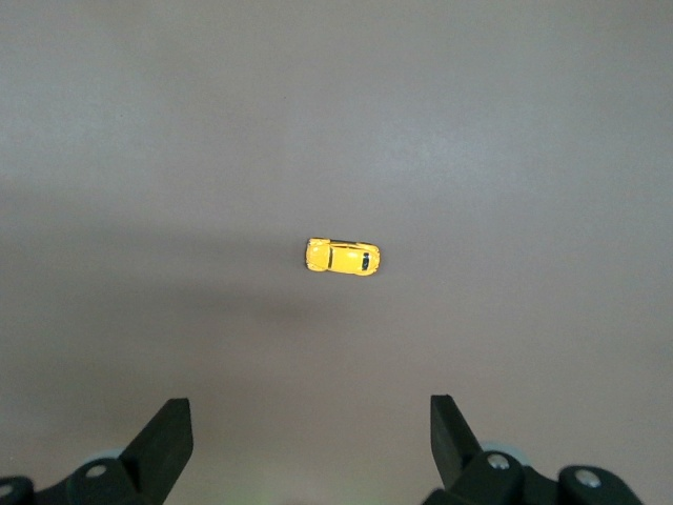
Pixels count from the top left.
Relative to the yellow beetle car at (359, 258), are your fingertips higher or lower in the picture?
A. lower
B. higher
A
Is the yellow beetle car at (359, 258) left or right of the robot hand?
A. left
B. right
B
